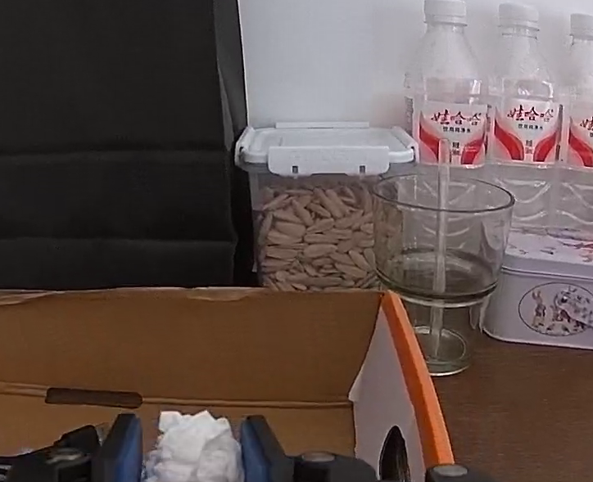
distance camera the orange-edged brown cardboard box at (123, 341)
Reply in plain English.
From the lens, the orange-edged brown cardboard box at (123, 341) is about 31.6 cm away.
distance camera the spot at pixel (176, 71)
Reply in plain English.
From the lens, the spot at pixel (176, 71) is about 37.1 cm away.
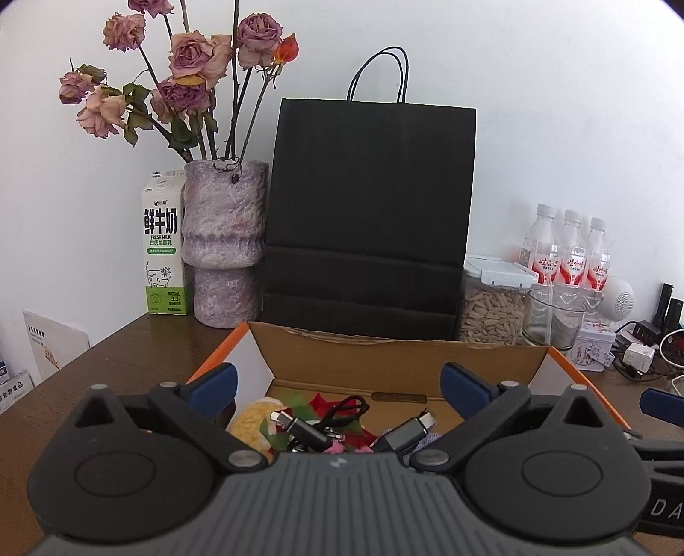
distance camera the cardboard box at (384, 341)
Reply in plain English.
From the lens, the cardboard box at (384, 341) is about 29.9 cm away.
distance camera the spot at pixel (154, 204)
Reply in plain English.
From the lens, the spot at pixel (154, 204) is about 42.2 cm away.
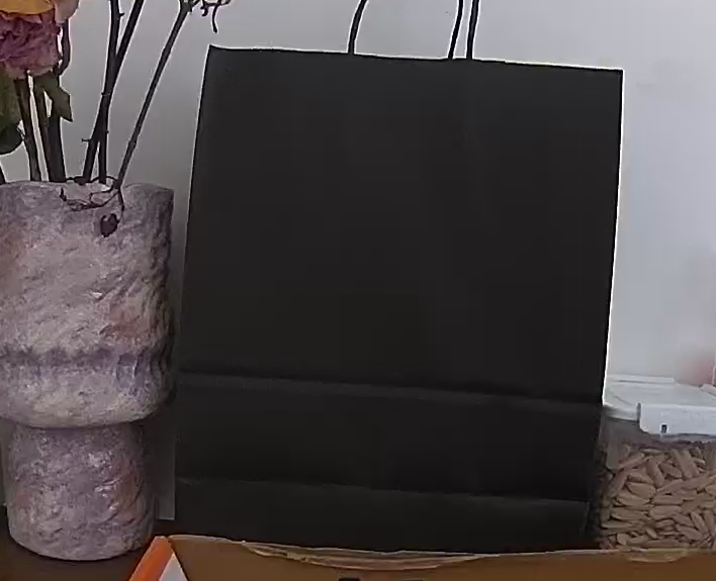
distance camera the open cardboard box at (489, 568)
Reply in plain English.
From the lens, the open cardboard box at (489, 568) is about 32.9 cm away.
distance camera the seed jar at (666, 478)
Reply in plain English.
From the lens, the seed jar at (666, 478) is about 44.2 cm away.
